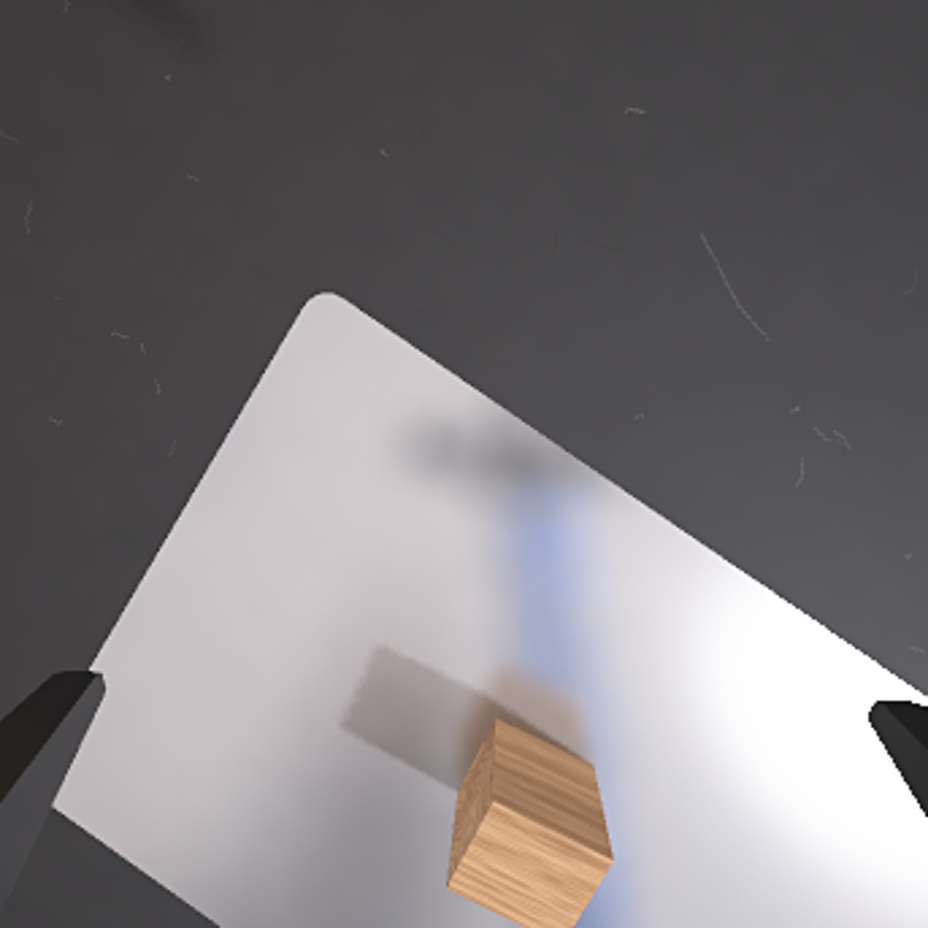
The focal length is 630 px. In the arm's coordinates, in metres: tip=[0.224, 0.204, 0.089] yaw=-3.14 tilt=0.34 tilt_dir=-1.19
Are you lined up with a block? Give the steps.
Block: pixel (528, 834)
Going straight down, the gripper lands at: (499, 479)
Offset right in the picture ~ 0.017 m
Offset up in the picture ~ -0.110 m
Picture right, in the arm's axes = (cos(yaw), sin(yaw)) = (cos(-3.14), sin(-3.14)) = (-1.000, -0.002)
Picture up, in the arm's axes = (-sin(yaw), cos(yaw)) = (0.002, -1.000)
Move = offset right * picture right + offset up * picture up = 0.017 * (-1.000, -0.002) + (-0.110) * (0.002, -1.000) = (-0.017, 0.110) m
Goal = tip + move = (0.224, 0.204) + (-0.017, 0.110) = (0.207, 0.314) m
Distance to move = sqrt((-0.017)**2 + 0.110**2) = 0.111 m
Lined up (within 0.02 m)? 0.111 >= 0.02, so no
